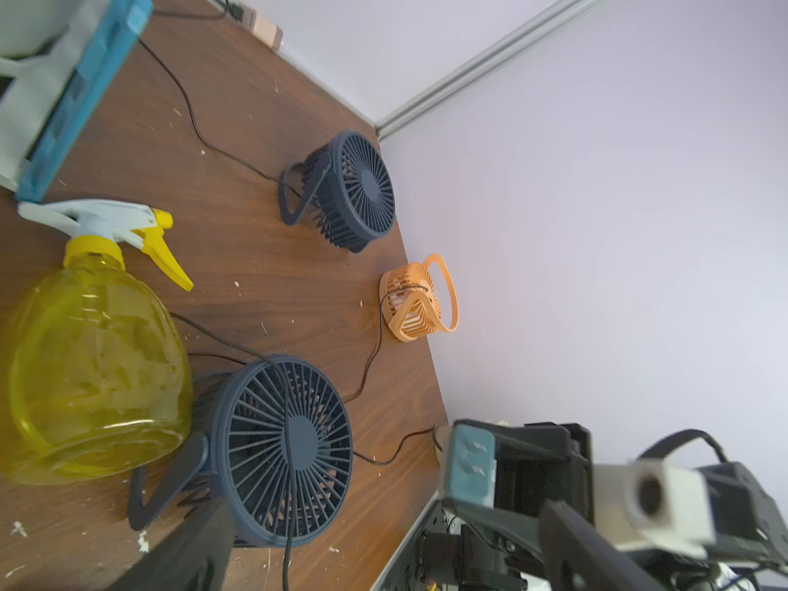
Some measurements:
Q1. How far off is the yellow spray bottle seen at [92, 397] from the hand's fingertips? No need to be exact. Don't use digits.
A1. One hundred sixty-two millimetres

